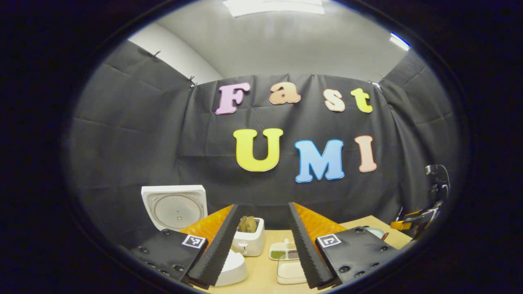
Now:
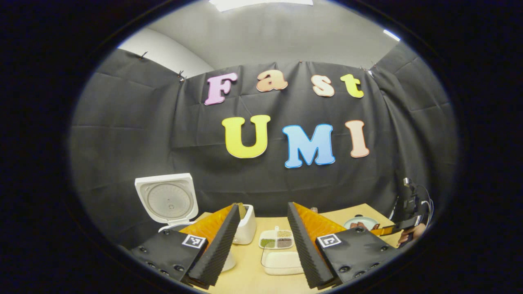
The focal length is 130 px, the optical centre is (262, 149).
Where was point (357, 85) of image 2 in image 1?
[366, 99]
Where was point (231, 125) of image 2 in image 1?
[242, 137]
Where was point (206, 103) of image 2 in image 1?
[217, 112]
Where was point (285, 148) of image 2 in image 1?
[296, 163]
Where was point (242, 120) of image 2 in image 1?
[254, 132]
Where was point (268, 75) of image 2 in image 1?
[281, 87]
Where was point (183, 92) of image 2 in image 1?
[193, 98]
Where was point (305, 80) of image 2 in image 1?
[318, 94]
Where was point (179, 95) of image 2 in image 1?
[189, 101]
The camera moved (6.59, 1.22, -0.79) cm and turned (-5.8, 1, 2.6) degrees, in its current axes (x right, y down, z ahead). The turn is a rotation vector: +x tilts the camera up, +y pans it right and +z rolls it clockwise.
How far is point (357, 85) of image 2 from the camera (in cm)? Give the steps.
Same point in image 1: (366, 99)
Lens distortion: too large to triangulate
Depth by eye ~ 79.8 cm
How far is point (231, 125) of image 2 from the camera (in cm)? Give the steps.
Same point in image 1: (242, 137)
Lens distortion: small
Without the rotation = (242, 137) rotated by (5.8, -1, -2.6) degrees = (239, 125)
Parallax in x = 239 - 231 = 8 px, too small to triangulate
Depth by eye ~ 93.3 cm
